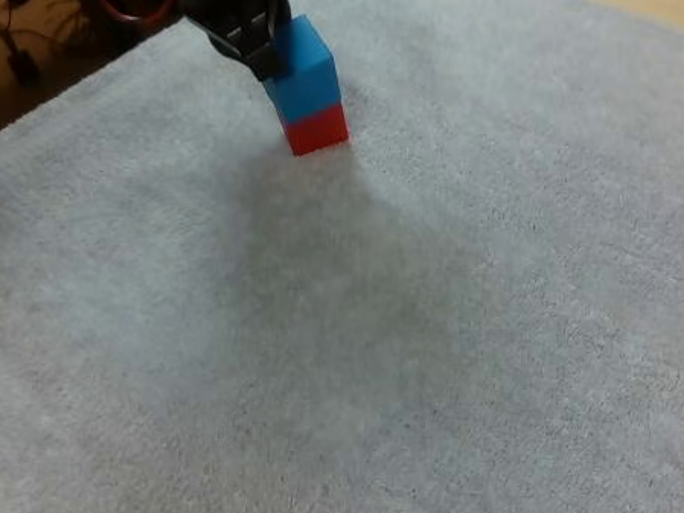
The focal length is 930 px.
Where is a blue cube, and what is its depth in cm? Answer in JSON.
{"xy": [303, 92], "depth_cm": 57.9}
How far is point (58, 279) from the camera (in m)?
0.574
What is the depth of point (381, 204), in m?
0.578
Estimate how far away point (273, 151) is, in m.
0.625
